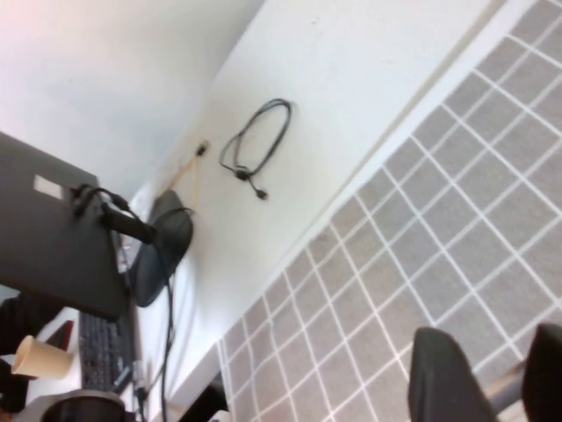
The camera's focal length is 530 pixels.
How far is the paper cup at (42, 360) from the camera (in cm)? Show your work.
Real size ≈ 5.5 cm
Endpoints: (38, 376), (47, 345)
Size in pixels = √((47 − 38)² + (376 − 345)²) = 32 px
Depth = focal length × real size ÷ size in pixels = 530 × 5.5 ÷ 32 = 91.1 cm
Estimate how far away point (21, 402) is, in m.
1.143
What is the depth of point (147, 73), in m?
1.084
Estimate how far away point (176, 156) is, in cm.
102.6
